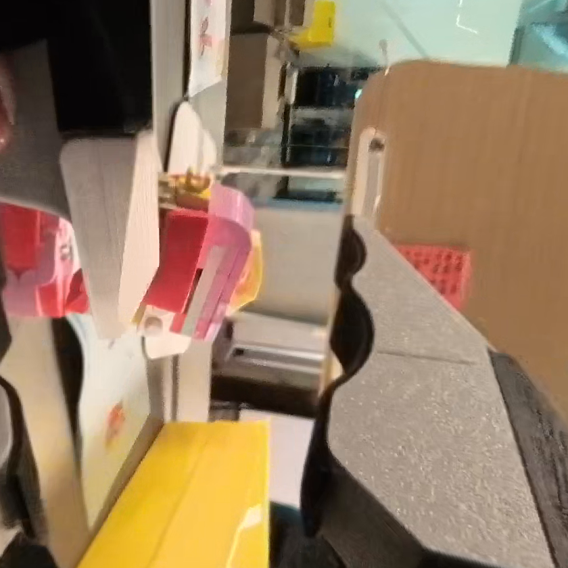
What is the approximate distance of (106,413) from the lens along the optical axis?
1.239 feet

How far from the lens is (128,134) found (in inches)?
3.14

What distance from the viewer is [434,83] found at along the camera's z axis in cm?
48.2

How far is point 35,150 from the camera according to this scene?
0.090 metres

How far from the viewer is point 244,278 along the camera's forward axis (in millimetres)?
141

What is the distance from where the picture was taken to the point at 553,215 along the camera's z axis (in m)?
0.521

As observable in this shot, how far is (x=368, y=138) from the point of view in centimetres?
45.9
